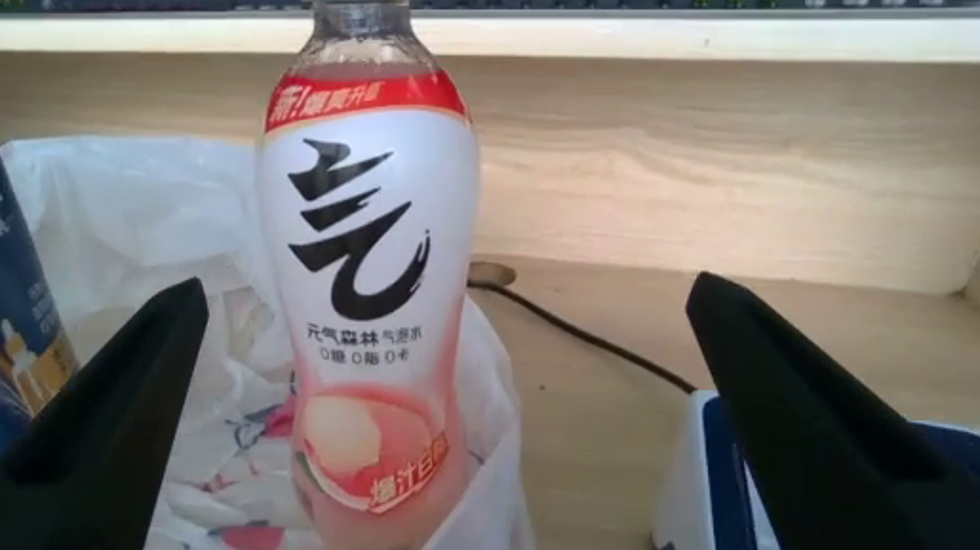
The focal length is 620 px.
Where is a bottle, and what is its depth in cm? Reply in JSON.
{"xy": [368, 176], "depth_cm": 16.0}
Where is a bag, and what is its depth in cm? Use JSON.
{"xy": [139, 210], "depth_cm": 29.7}
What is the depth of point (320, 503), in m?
0.223
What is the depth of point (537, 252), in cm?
47.6
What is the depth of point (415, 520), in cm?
21.9
